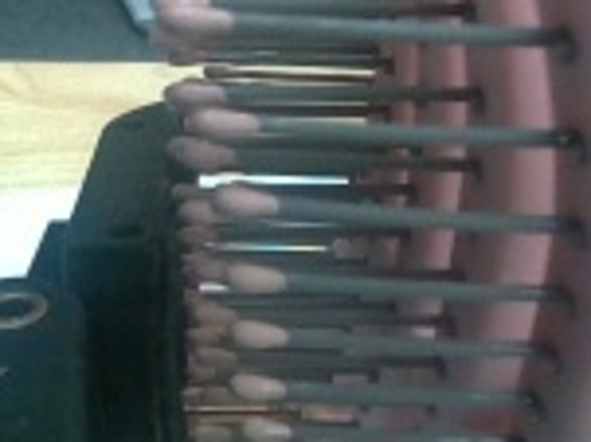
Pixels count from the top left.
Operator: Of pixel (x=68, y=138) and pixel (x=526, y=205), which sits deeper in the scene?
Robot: pixel (x=68, y=138)
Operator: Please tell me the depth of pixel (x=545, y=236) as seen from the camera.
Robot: 2.5 inches
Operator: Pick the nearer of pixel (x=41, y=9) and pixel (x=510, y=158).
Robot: pixel (x=510, y=158)
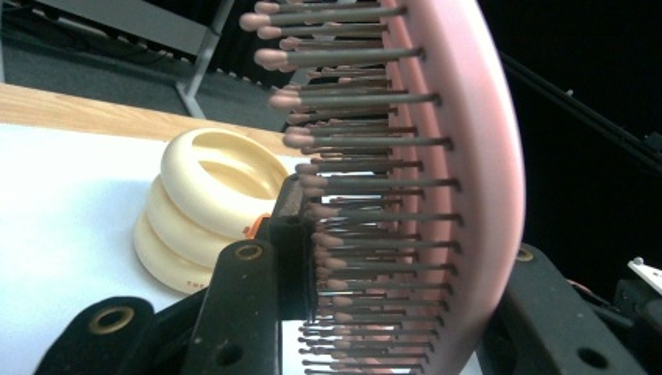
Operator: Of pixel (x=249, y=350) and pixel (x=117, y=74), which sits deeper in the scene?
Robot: pixel (x=117, y=74)
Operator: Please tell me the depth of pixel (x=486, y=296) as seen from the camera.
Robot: 2.5 inches
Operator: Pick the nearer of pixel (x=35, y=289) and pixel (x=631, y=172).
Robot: pixel (x=35, y=289)
